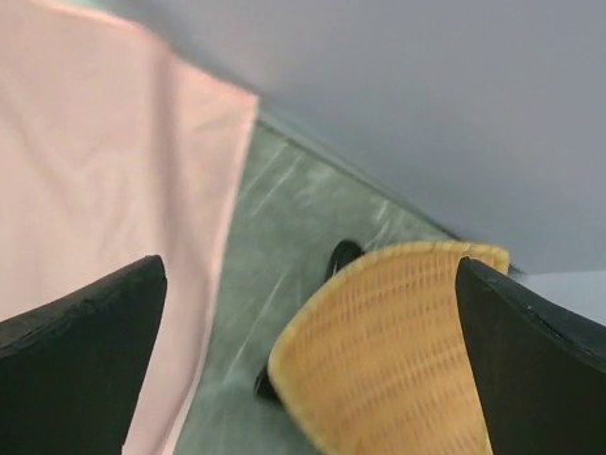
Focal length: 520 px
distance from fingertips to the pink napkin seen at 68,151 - 270 millimetres
